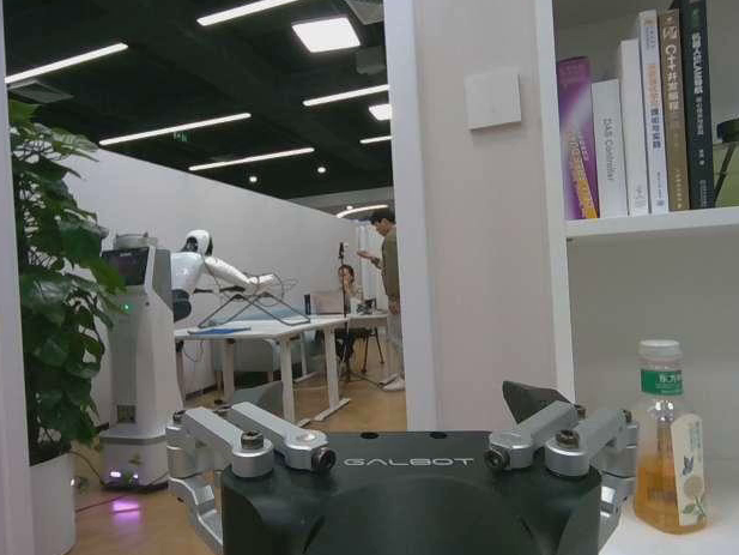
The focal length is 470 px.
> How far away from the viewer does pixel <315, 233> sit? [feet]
Approx. 20.3ft
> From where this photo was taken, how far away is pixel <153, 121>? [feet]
Approx. 22.3ft
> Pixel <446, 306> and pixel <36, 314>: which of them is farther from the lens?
Pixel <36, 314>
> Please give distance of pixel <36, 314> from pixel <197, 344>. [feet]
Approx. 7.7ft
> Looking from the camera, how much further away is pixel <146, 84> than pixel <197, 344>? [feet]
Approx. 7.4ft
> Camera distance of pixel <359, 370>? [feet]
Approx. 16.6ft
